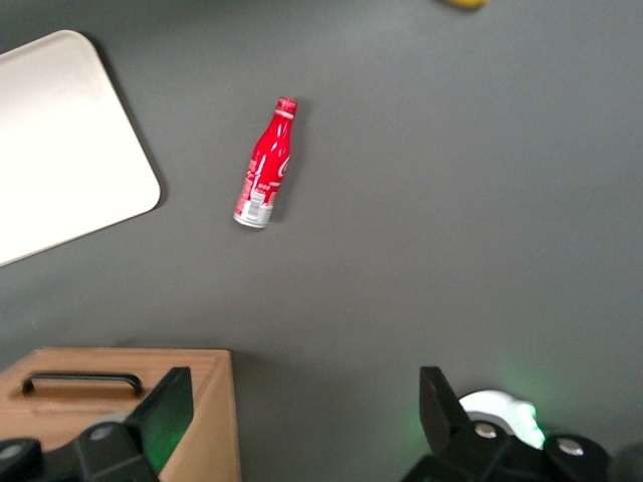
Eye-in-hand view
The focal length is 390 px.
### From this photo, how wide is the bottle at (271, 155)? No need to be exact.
2 in

